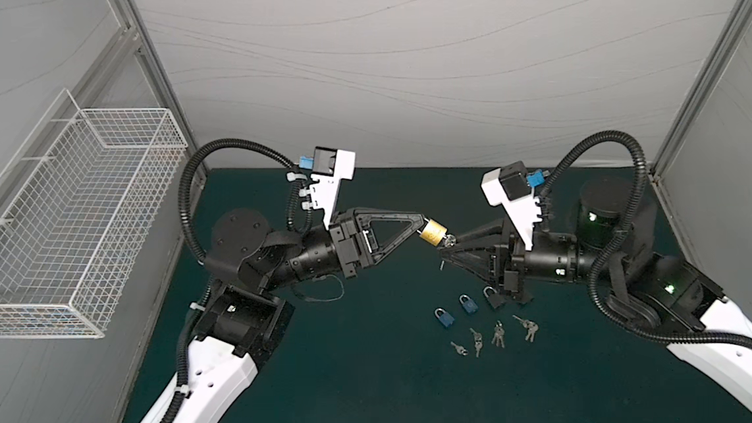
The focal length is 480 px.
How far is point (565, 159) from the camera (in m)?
0.476
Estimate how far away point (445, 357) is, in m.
0.930
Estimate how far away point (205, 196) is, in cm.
120.4
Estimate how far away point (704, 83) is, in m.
1.058
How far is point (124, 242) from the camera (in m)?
0.647
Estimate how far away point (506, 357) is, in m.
0.935
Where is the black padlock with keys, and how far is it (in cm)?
(496, 300), 100.0 cm
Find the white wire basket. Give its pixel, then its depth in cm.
(46, 252), 68.8 cm
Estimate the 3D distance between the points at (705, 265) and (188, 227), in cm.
110.9
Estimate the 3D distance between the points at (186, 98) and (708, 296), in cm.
108.0
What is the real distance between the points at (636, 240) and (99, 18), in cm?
97.4
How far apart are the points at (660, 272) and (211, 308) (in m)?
0.481
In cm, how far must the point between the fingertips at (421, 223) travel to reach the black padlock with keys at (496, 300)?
49.0
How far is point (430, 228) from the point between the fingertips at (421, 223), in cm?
1.3
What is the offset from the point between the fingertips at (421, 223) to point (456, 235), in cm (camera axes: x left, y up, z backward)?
-4.2, -1.5, -1.0
